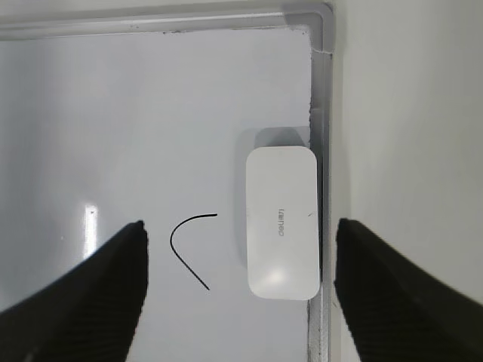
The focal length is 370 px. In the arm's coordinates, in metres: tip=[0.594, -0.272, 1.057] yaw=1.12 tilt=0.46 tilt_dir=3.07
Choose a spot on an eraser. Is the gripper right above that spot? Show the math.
Eraser: at (282, 222)
Where the gripper would land: (278, 193)
Gap right in the image ≈ 0.004 m
Gap up in the image ≈ -0.026 m
Image right, in the arm's axes = (cos(yaw), sin(yaw)) = (cos(1.12), sin(1.12)) = (0.436, 0.900)
Image up, in the arm's axes = (-sin(yaw), cos(yaw)) = (-0.900, 0.436)
Move = gap right × image right + gap up × image up = 0.004 × (0.436, 0.900) + (-0.026) × (-0.900, 0.436) = (0.025, -0.008) m
Target = tip + move = (0.594, -0.272) + (0.025, -0.008) = (0.619, -0.280) m
Distance to move = √(0.025² + (-0.008)²) = 0.026 m
Lined up (within 0.02 m)? 0.026 ≥ 0.02, so no
